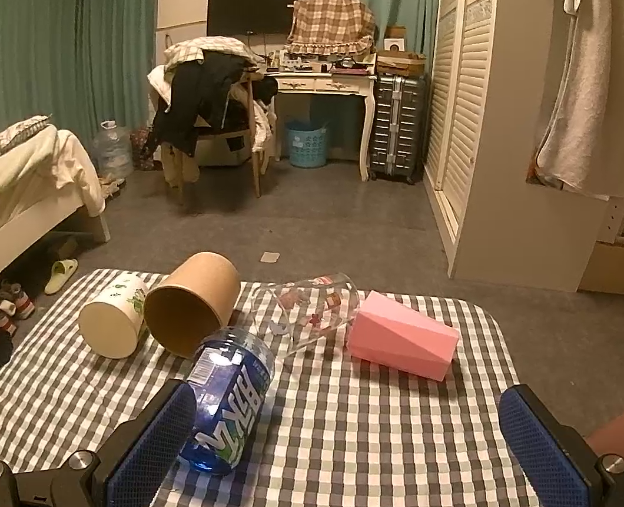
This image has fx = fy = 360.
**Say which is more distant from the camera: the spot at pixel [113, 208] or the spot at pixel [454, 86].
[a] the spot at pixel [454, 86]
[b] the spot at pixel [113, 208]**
[b]

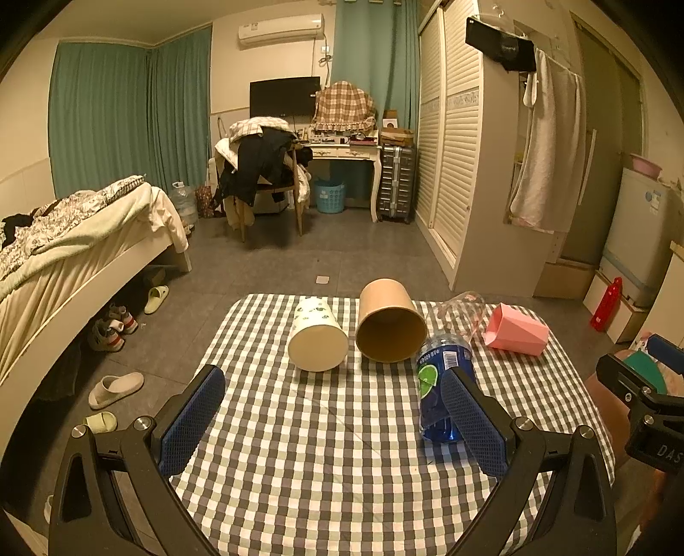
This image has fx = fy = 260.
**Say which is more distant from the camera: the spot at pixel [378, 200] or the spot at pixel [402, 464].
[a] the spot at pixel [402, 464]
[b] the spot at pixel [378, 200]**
[b]

